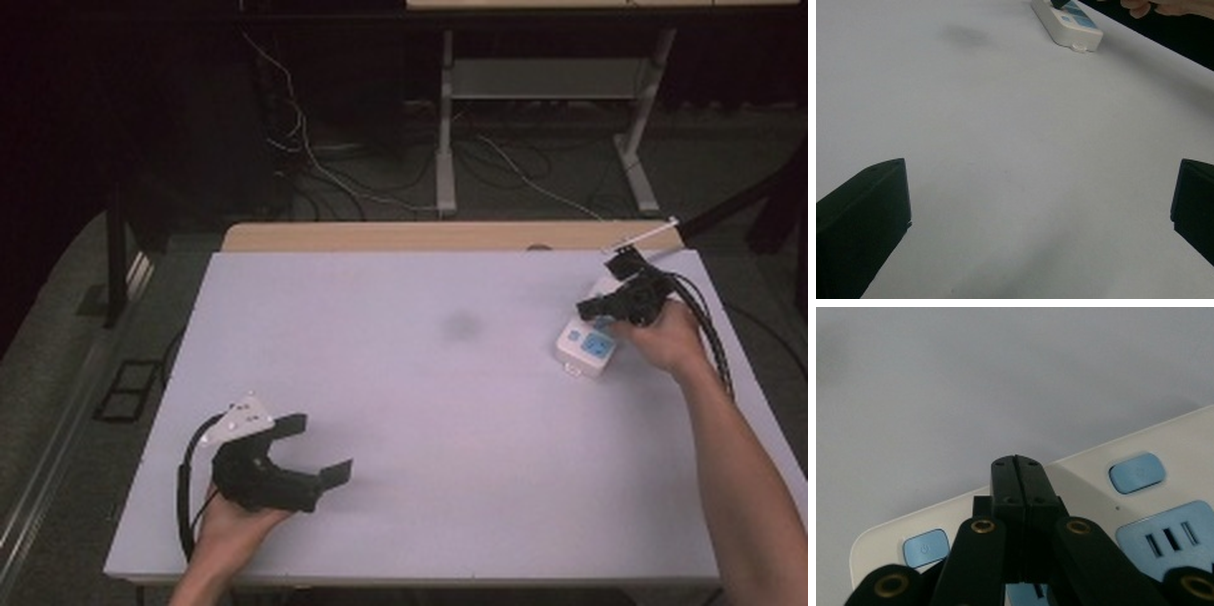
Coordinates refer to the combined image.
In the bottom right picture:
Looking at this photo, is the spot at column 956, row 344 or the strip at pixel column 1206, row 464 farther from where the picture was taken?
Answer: The spot at column 956, row 344.
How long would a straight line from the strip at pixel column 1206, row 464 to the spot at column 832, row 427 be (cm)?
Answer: roughly 18.3 cm
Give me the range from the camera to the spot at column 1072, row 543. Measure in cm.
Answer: Somewhere near 6.6 cm.
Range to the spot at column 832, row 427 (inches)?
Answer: The camera is 6.2 in from the spot at column 832, row 427.
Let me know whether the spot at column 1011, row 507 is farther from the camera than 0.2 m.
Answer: no
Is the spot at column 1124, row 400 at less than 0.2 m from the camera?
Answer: yes
